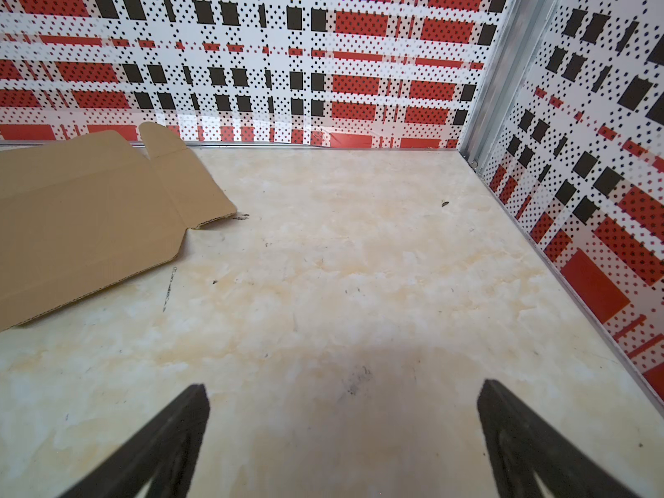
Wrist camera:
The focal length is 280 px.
### Find the depth of the spot at x=495, y=374. [inches] Number only.
7.7

### Find the depth of the spot at x=442, y=403. [inches] Number only.
7.2

### Find the depth of the spot at x=179, y=367. [inches] Number only.
7.6

### Find the depth of the spot at x=54, y=371. [inches] Number only.
7.4

### Find the depth of the spot at x=115, y=340. [inches] Number only.
8.0

### Find the depth of the spot at x=150, y=335. [inches] Number only.
8.1

